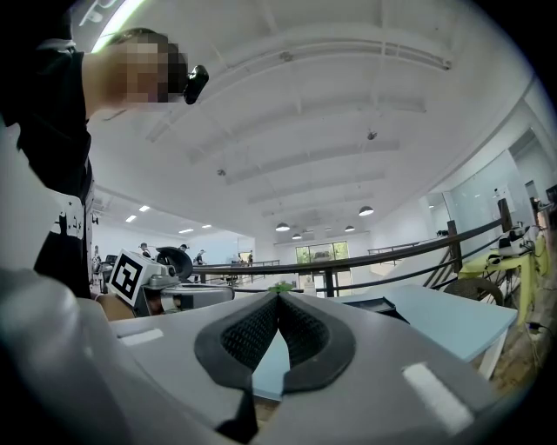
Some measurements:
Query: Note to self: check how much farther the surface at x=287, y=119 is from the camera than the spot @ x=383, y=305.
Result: 1.82 m
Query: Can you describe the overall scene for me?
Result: This is a wide-angle view from a gripper inside a large, bright room with a high white ceiling and hanging lamps. A person in dark clothing leans in at the left, and a pale blue tabletop sits to the right. A dark railing runs across the middle, with more people and windows in the background.
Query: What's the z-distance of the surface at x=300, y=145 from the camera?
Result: 3.03 m
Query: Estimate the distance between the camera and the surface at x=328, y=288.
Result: 1.01 m
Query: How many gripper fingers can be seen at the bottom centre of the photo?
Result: There are two gripper fingers.
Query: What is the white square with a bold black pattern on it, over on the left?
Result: A fiducial marker
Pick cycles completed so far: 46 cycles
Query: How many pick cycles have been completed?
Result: 46 cycles
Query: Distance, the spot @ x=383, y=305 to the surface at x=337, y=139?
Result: 3.61 m
